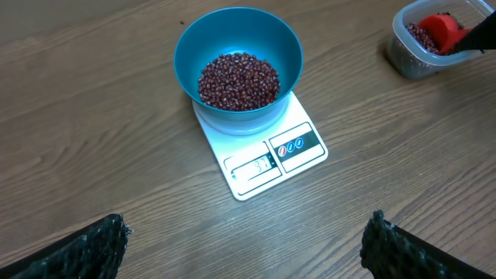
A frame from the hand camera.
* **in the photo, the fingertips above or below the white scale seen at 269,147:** below
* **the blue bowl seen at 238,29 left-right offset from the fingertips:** left: 1.6 centimeters
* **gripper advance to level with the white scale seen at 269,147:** 25.3 centimeters
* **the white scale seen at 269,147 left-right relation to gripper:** right
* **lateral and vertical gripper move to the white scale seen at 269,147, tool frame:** right: 3.0 centimeters, then down: 9.9 centimeters
